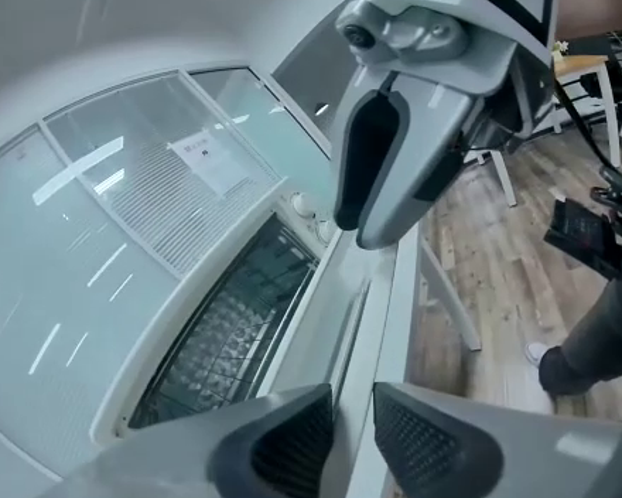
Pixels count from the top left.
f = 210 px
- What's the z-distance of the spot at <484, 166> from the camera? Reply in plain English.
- I'd estimate 1.679 meters.
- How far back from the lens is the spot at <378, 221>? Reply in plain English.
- 0.113 meters or so.
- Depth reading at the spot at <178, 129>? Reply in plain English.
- That's 1.236 meters.
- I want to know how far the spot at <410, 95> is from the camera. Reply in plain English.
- Depth: 0.084 meters.
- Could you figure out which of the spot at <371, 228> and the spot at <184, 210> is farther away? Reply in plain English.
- The spot at <184, 210> is the more distant one.
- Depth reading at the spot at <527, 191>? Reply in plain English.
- Maybe 1.062 meters.
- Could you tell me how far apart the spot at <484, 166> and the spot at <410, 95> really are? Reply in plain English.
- Roughly 2.442 meters.
